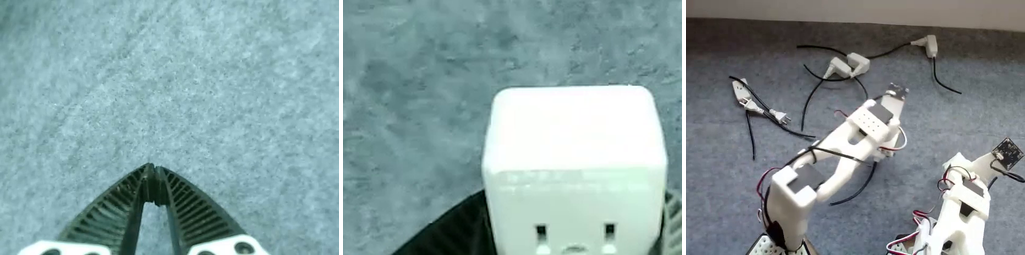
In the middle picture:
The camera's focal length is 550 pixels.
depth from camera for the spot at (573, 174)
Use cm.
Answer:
10.3 centimetres
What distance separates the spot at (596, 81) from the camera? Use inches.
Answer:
5.5 inches
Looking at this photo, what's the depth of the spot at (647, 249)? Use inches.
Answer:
4.5 inches
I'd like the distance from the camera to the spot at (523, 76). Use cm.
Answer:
13.9 centimetres
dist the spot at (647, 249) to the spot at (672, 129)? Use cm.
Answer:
4.0 centimetres
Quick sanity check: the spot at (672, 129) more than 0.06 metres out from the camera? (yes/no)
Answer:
yes
